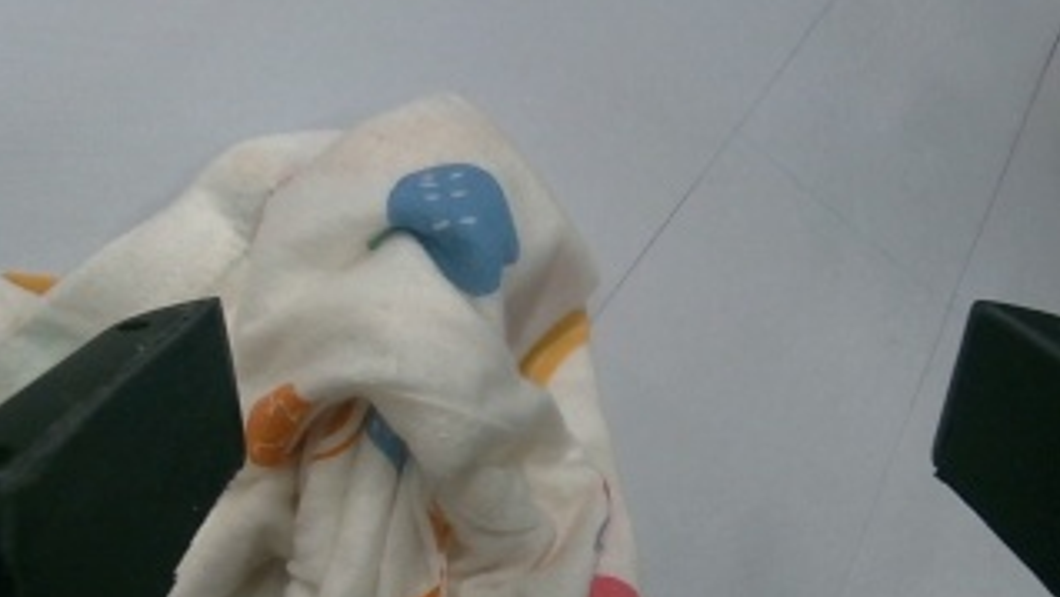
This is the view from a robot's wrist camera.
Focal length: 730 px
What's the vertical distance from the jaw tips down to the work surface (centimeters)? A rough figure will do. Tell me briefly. I'd estimate 6 cm.
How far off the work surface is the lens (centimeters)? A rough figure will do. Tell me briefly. The camera is at 16 cm.
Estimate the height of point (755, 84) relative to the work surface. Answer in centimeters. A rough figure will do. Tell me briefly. Its height is 0 cm.
